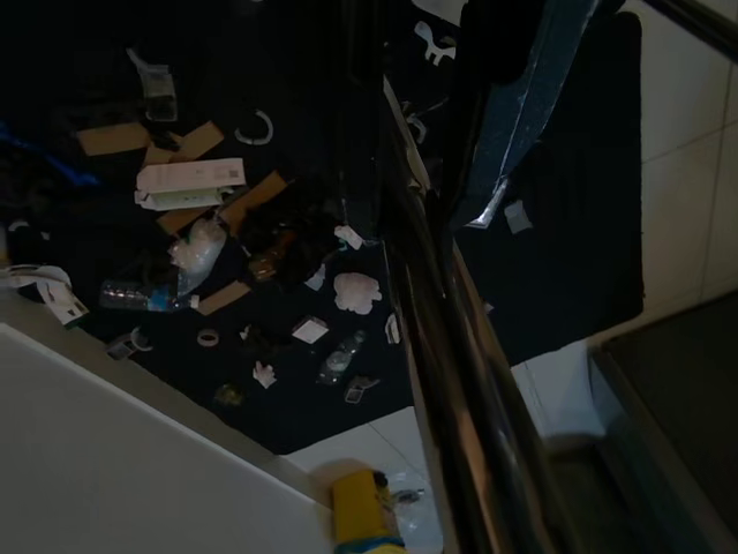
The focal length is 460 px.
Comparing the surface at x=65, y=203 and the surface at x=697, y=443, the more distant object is the surface at x=697, y=443.
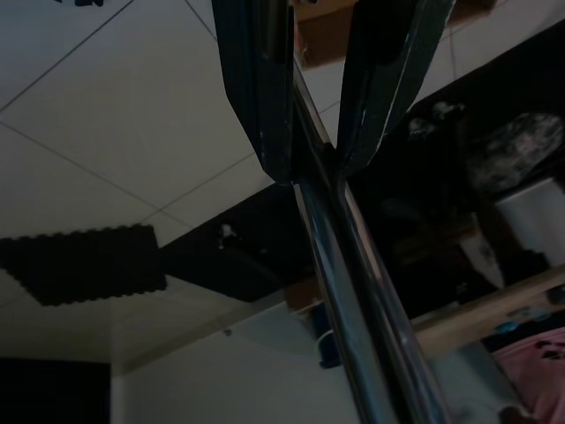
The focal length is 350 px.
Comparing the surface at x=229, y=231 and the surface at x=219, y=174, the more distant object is the surface at x=229, y=231.
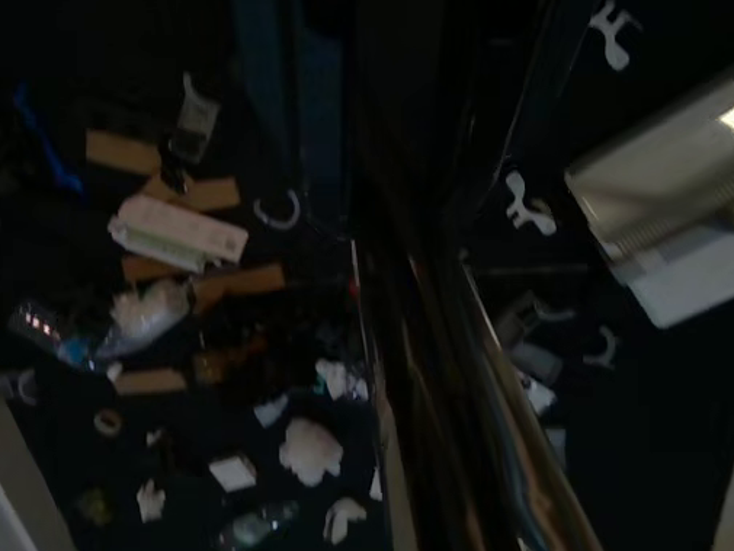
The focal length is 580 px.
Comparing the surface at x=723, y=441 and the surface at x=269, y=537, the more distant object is the surface at x=269, y=537.
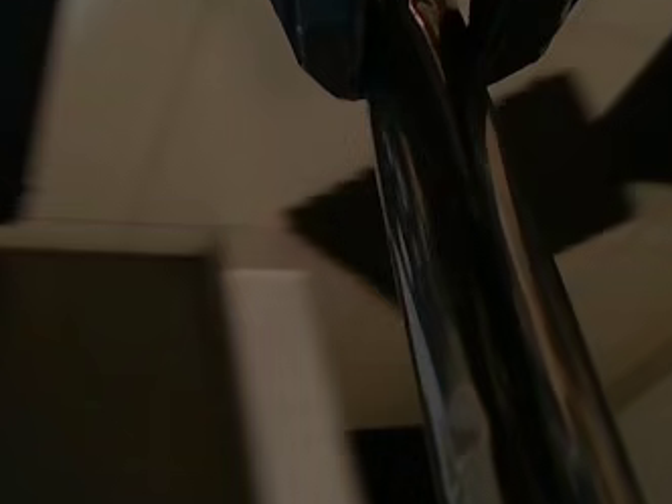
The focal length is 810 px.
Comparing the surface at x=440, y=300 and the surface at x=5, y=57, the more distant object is the surface at x=5, y=57.
